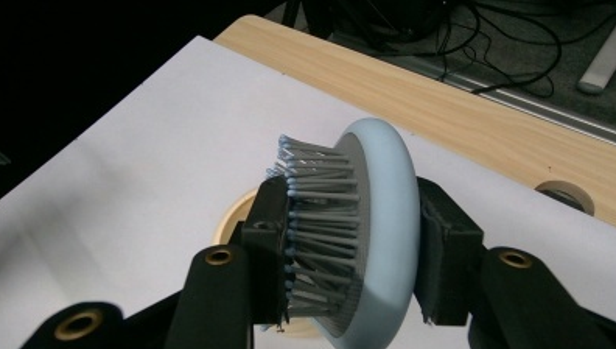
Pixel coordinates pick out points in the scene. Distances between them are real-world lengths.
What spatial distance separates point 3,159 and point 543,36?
1615 millimetres

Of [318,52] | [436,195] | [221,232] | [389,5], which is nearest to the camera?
[436,195]

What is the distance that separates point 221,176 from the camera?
39.4 centimetres

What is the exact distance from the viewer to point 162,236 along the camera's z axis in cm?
37.0

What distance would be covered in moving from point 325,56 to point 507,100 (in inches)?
37.84

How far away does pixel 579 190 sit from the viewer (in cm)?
30.9

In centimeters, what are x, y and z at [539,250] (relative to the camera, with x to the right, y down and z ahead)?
(19.0, 6.2, 27.3)

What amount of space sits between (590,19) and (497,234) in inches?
58.22

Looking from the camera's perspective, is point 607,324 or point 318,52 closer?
point 607,324

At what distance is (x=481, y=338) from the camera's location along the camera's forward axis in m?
0.07

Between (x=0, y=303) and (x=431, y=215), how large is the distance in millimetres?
490

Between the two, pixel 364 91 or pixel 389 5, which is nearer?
pixel 364 91

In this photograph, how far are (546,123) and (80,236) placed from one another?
0.54 m

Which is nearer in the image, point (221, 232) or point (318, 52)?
point (221, 232)

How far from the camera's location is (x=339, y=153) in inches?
4.33

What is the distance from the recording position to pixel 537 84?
1177 millimetres

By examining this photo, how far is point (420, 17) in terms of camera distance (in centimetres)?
133.5

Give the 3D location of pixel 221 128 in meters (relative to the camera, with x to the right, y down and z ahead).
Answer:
(-0.111, -0.059, 0.436)

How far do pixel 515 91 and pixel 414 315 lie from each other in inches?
47.04

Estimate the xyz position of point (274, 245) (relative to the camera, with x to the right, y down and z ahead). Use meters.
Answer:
(-0.007, 0.015, 0.072)

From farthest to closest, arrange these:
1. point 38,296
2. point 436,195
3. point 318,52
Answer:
point 318,52 → point 38,296 → point 436,195

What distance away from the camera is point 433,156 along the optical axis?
34.2 centimetres

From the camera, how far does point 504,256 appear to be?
0.220ft
